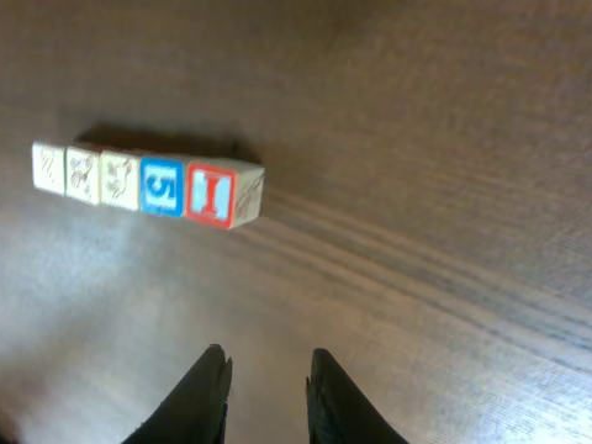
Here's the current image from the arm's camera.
Operator: Which would a vertical shutter slit moving right-to-left across the frame expose last, the pale wooden block @ column 48, row 153 or the cube @ column 223, row 180?
Robot: The pale wooden block
Operator: Cutting the print down the middle and keeping only the right piece, would you still have most of the pale wooden block @ column 48, row 153?
Robot: No
